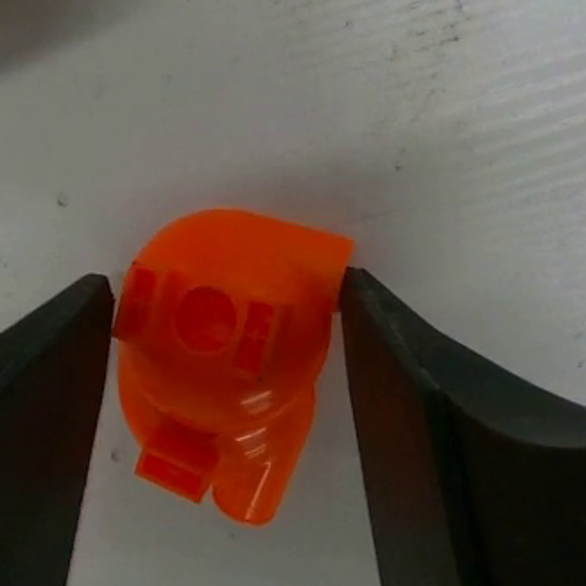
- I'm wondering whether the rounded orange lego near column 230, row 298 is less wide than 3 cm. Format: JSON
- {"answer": false}
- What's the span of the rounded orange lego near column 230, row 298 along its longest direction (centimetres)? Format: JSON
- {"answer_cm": 5.8}
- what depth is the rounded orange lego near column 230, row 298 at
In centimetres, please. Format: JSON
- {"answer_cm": 13.2}
